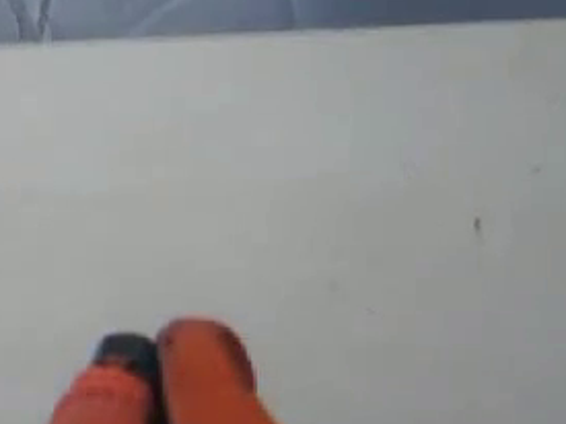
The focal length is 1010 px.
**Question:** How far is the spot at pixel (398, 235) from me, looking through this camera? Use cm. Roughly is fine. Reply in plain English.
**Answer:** The depth of the spot at pixel (398, 235) is 56 cm.

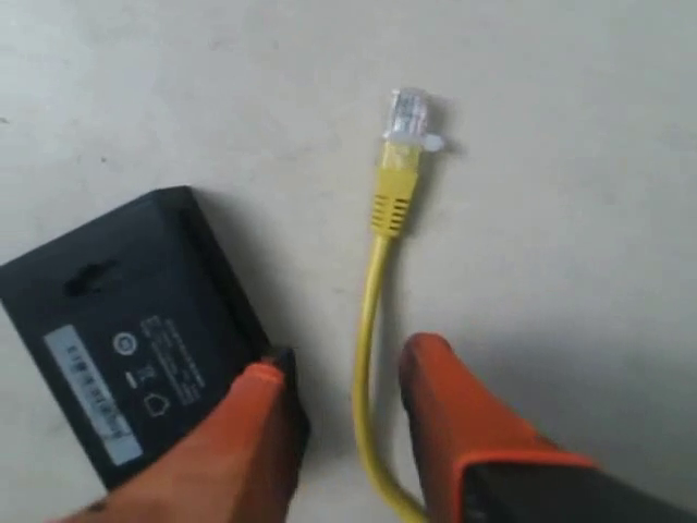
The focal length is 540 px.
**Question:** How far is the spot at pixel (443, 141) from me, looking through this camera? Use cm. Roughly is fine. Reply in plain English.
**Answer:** The depth of the spot at pixel (443, 141) is 15 cm.

